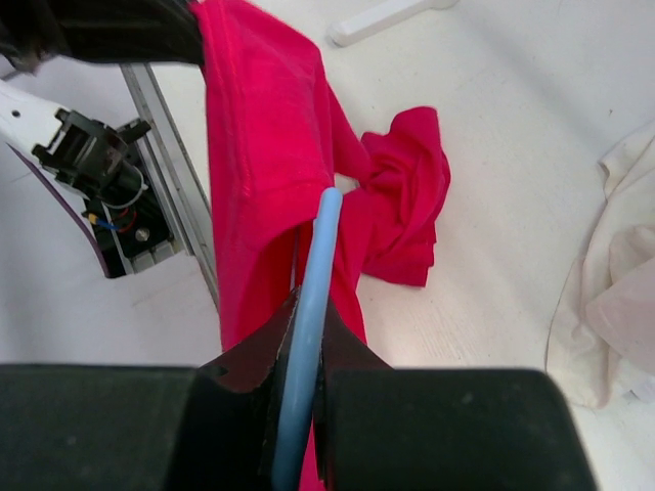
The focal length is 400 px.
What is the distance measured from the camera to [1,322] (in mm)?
542

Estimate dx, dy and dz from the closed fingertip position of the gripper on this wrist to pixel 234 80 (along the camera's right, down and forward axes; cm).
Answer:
(-3.7, -9.6, 3.4)

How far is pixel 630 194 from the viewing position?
0.46m

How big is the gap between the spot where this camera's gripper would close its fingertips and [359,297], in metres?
0.35

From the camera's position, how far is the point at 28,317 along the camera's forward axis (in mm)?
539

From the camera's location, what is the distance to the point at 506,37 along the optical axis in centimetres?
57.2

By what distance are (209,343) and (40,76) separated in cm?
54.4

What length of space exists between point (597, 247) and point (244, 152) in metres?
0.44

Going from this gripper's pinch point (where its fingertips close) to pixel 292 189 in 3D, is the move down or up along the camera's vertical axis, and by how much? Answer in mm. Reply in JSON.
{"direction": "up", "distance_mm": 43}

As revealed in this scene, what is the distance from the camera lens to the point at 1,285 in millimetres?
558

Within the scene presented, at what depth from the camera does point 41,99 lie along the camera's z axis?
1.376ft

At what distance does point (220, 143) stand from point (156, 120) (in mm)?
494

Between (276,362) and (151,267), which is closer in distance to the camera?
(276,362)

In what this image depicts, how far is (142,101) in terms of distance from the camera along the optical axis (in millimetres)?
625

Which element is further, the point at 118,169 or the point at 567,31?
the point at 567,31

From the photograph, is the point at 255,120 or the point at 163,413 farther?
the point at 255,120

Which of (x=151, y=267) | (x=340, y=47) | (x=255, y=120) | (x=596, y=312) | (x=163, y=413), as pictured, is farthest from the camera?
(x=340, y=47)

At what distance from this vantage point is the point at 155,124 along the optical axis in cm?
60.8

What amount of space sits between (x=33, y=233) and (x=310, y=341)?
644mm

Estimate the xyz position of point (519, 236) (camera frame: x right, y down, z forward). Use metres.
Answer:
(0.235, -0.018, 0.490)

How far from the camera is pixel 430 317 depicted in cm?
47.6

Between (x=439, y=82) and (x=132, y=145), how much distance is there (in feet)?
1.50

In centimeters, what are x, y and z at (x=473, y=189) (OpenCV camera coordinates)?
(18.7, -7.9, 51.4)

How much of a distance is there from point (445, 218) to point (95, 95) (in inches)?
22.51

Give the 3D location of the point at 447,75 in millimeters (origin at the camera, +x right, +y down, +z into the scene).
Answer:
(170, -250, 566)

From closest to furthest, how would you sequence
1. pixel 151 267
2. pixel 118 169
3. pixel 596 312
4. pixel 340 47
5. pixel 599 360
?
1. pixel 596 312
2. pixel 599 360
3. pixel 118 169
4. pixel 151 267
5. pixel 340 47

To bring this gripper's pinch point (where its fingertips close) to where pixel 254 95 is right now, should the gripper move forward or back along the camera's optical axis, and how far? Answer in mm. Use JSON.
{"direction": "forward", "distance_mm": 37}
